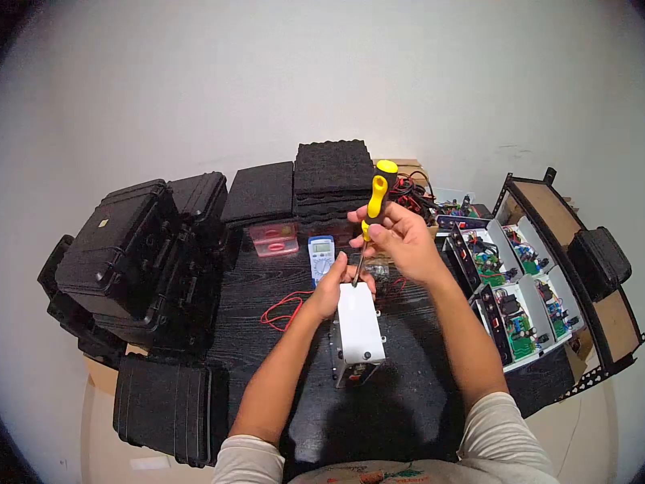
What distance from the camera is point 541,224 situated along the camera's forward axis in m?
0.611

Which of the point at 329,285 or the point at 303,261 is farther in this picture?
the point at 303,261

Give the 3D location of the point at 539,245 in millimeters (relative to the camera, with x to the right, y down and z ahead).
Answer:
(661, 12, 538)

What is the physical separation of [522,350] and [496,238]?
13.37 inches

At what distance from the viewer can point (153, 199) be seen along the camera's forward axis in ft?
1.245

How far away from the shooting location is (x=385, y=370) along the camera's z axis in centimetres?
48.8

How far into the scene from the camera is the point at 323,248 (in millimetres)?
634

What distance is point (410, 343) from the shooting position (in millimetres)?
529

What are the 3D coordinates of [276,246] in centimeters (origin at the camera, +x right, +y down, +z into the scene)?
(-13.8, 1.4, 72.8)

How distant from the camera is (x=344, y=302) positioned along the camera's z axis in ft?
1.289

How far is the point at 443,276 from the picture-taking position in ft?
1.003

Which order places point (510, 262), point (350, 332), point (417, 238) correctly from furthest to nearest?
point (510, 262)
point (350, 332)
point (417, 238)

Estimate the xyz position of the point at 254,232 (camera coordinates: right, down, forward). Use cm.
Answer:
(-19.3, -2.6, 68.4)

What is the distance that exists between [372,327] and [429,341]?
0.874ft

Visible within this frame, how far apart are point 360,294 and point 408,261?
0.125 meters

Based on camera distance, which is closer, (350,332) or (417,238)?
(417,238)

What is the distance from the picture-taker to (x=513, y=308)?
1.478 feet

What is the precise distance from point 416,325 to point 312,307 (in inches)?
12.42

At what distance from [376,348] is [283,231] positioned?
44.8cm

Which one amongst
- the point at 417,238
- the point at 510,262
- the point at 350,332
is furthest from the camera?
the point at 510,262

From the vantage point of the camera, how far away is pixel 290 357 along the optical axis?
1.221ft

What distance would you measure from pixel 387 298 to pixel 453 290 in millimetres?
317
